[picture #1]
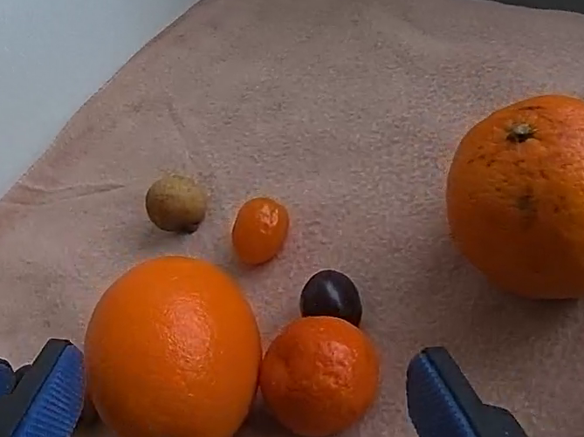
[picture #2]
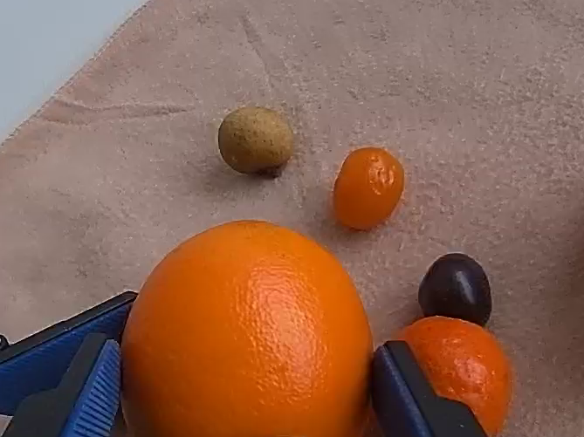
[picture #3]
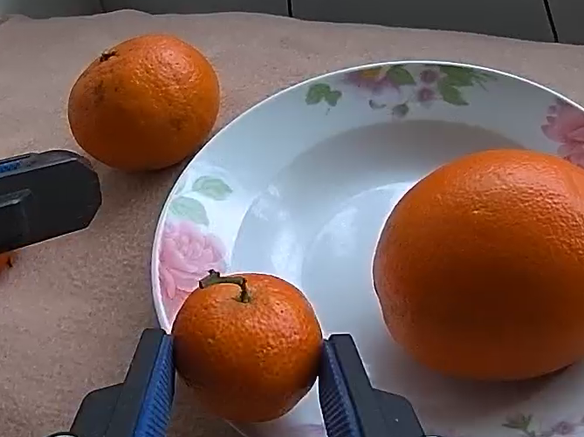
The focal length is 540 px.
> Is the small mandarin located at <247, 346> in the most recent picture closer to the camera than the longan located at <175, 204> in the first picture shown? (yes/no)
yes
